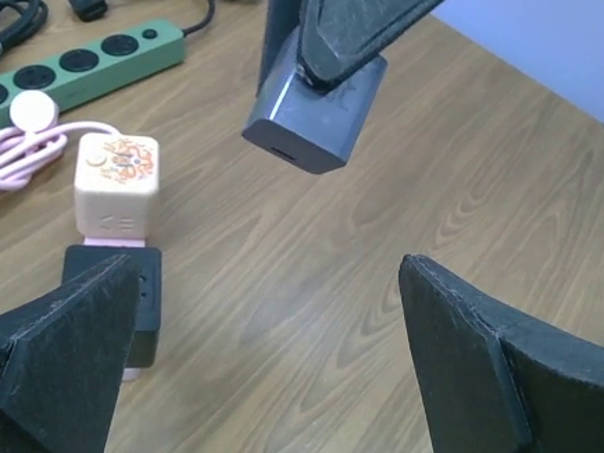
What is the position of the teal power strip relative to the gripper's fingertip point, as x, y, z in cm with camera axes x right, y down, z forward?
Answer:
[-18.9, -13.6, 35.0]
